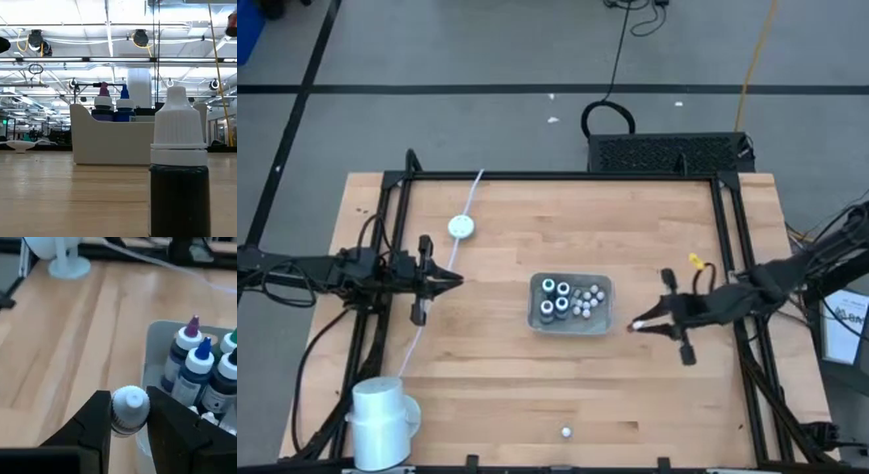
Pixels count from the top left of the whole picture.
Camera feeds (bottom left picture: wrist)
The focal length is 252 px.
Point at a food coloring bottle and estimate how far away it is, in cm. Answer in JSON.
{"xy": [129, 408], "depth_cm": 8.8}
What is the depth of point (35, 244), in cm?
53.6
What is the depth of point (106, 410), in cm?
8.1
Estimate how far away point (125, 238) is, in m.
0.75
